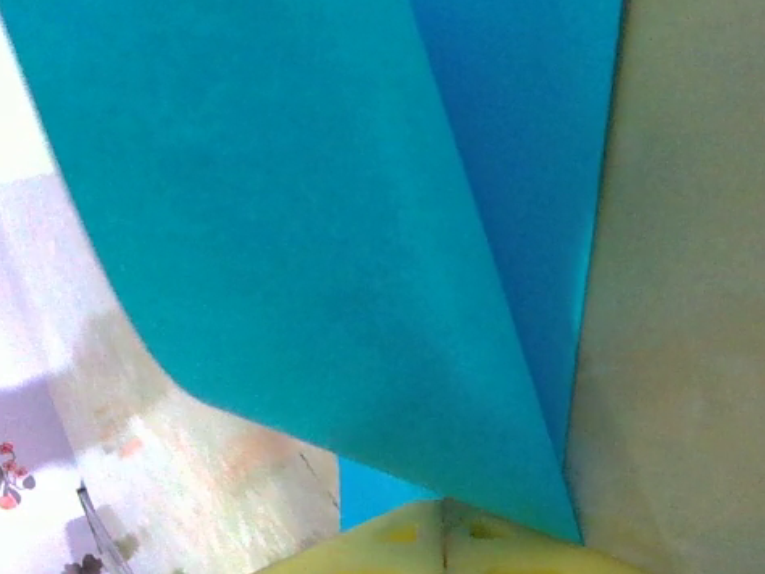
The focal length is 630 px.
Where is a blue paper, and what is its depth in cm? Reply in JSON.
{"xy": [223, 58], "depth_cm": 5.0}
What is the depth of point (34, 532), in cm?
65.4
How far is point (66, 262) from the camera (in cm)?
29.1
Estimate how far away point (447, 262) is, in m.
0.06
